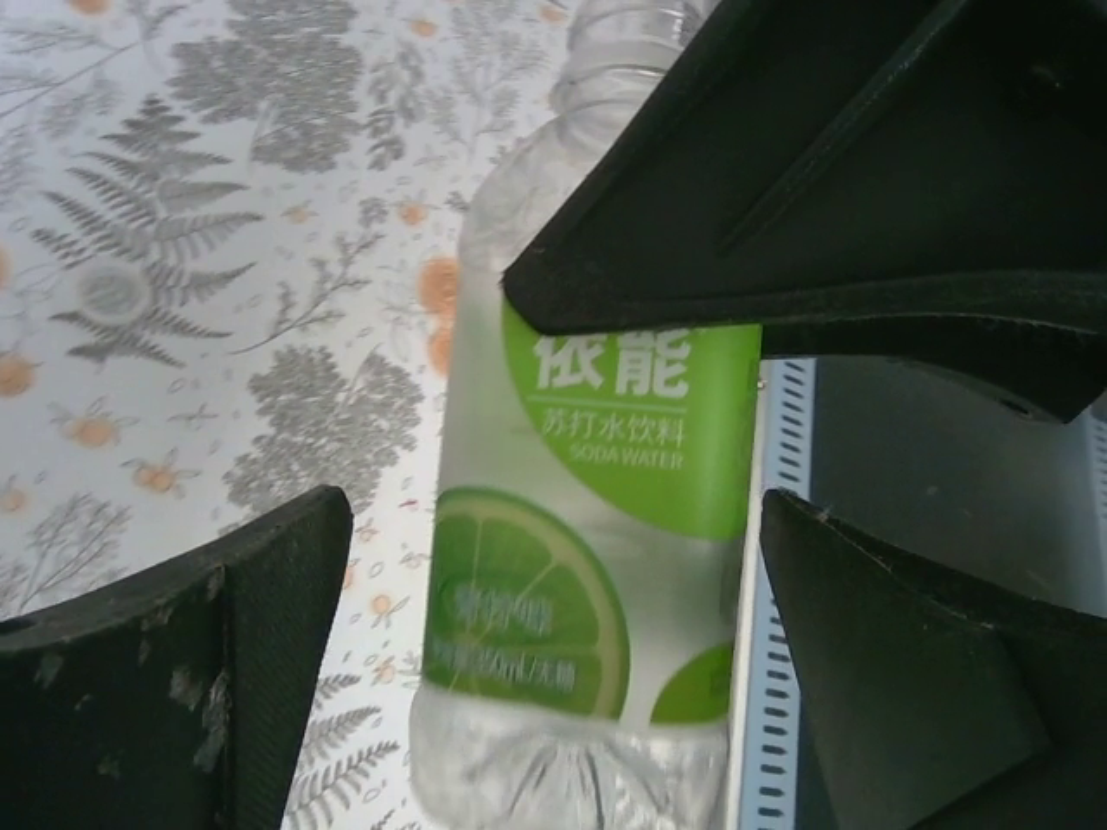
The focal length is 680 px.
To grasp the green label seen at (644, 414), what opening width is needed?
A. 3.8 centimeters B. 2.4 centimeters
A
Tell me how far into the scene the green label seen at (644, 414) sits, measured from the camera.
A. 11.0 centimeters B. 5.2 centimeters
A
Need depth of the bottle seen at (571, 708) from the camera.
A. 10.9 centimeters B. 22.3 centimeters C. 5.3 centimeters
A
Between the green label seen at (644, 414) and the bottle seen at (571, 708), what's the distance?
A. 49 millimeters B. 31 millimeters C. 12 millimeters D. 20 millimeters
A
